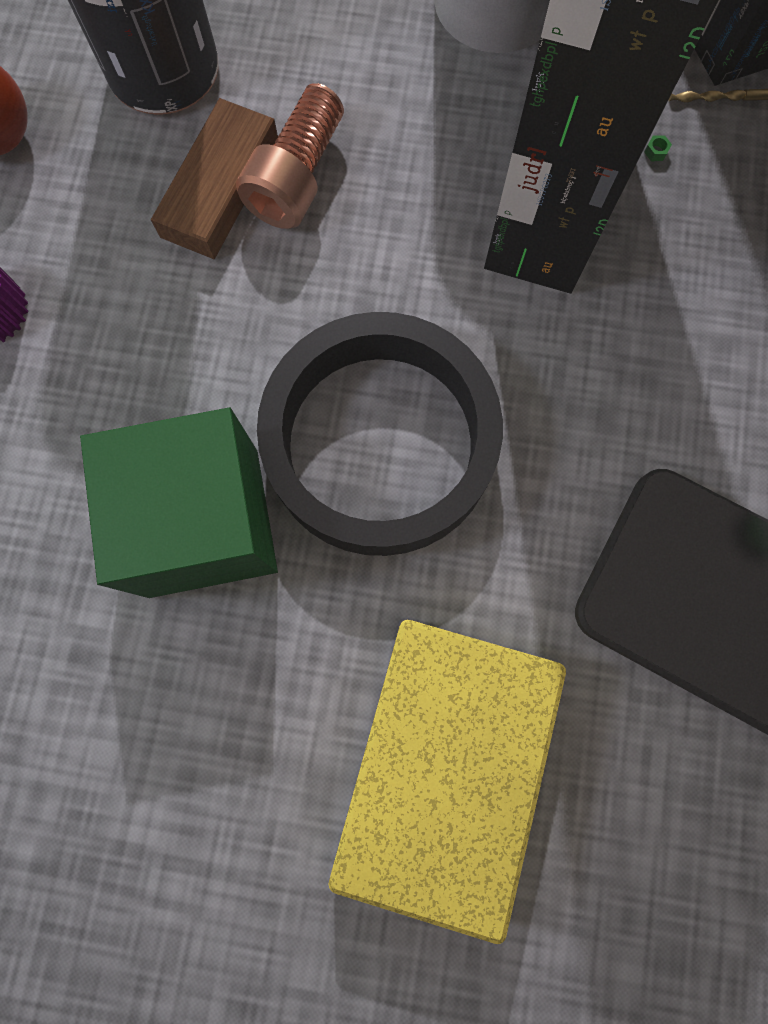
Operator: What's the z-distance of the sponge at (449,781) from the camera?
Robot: 9.6 inches
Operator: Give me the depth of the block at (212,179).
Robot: 12.0 inches
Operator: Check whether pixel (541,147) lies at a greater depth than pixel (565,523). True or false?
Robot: False
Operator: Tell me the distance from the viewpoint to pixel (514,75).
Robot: 13.1 inches
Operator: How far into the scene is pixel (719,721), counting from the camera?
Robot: 10.7 inches
